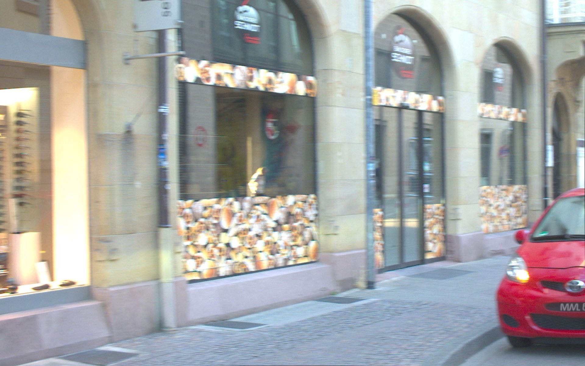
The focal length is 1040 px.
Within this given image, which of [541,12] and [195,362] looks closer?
[195,362]

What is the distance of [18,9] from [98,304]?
290 centimetres

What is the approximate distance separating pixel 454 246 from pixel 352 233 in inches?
151

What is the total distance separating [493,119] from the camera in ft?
57.5

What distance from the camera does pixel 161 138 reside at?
9.46m

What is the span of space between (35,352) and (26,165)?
2.44 m

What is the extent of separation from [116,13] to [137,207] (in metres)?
1.68

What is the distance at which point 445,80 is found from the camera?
53.1 ft

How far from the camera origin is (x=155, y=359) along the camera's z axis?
27.8 feet

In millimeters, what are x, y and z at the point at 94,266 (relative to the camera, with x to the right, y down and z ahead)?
(-1716, 754, 9151)

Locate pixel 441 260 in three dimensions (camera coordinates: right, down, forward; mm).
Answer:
(2252, 1196, 15606)

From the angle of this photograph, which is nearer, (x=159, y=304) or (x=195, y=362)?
(x=195, y=362)

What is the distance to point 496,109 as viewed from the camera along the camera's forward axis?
1778 cm

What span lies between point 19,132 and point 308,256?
12.5ft

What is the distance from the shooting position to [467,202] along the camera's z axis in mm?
16027

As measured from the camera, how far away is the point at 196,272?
10285 millimetres

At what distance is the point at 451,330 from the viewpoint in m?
9.94

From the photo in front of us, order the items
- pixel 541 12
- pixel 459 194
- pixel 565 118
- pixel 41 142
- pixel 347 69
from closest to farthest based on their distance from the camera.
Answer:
pixel 41 142 → pixel 347 69 → pixel 459 194 → pixel 541 12 → pixel 565 118

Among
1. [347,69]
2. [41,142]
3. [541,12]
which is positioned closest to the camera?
[41,142]

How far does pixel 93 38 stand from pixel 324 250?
4.61 meters

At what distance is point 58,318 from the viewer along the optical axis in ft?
27.5

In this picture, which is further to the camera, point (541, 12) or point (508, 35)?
point (541, 12)

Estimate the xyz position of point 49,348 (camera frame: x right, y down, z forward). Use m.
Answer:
(-1.89, 1.32, 8.20)
